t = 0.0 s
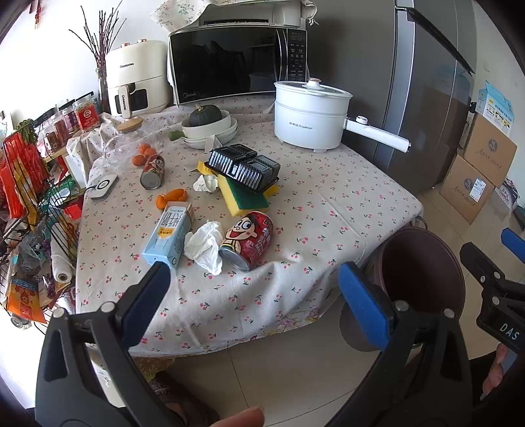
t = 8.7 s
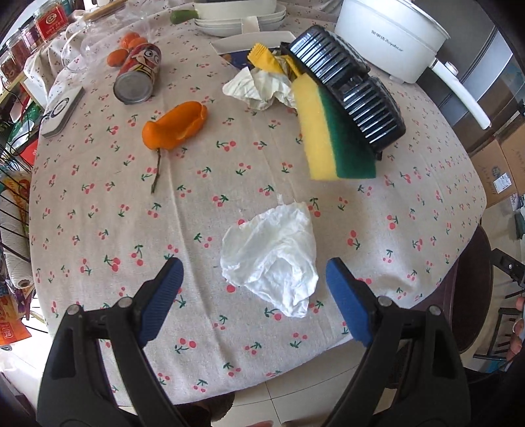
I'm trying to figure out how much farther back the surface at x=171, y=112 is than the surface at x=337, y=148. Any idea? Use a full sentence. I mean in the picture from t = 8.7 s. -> The difference in camera distance, the surface at x=171, y=112 minus the surface at x=337, y=148, is 4 cm.
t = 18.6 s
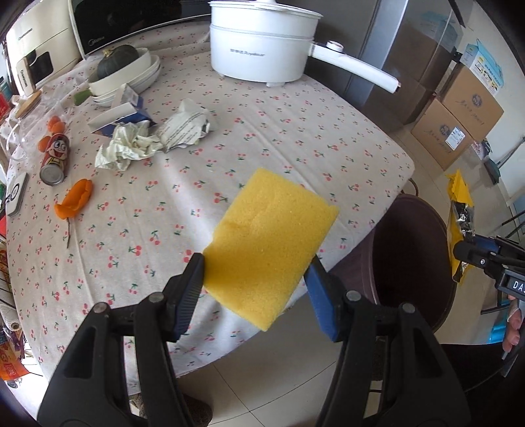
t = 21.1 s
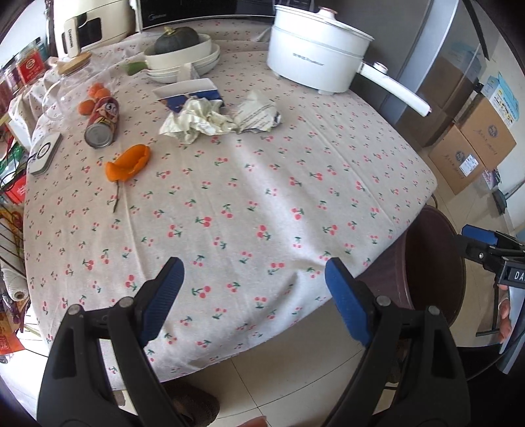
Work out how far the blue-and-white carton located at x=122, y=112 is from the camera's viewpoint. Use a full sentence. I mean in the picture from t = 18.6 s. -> The blue-and-white carton located at x=122, y=112 is at a depth of 20 cm.
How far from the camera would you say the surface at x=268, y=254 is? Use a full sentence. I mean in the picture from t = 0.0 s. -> The surface at x=268, y=254 appears at a camera distance of 30 cm.
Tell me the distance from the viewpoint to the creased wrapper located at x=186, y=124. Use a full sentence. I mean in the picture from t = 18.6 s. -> From where the picture was taken, the creased wrapper located at x=186, y=124 is about 25 cm away.
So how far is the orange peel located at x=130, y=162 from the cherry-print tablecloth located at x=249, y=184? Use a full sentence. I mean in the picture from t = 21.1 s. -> The Euclidean distance from the orange peel located at x=130, y=162 to the cherry-print tablecloth located at x=249, y=184 measures 16 cm.
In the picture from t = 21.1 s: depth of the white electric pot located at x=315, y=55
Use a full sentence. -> The range from the camera to the white electric pot located at x=315, y=55 is 30 cm.
